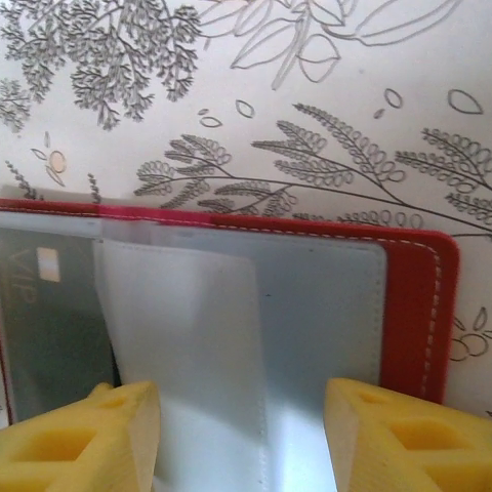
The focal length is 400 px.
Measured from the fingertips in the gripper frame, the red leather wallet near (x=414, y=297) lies 3.6cm to the right, 2.6cm up and 0.2cm forward.
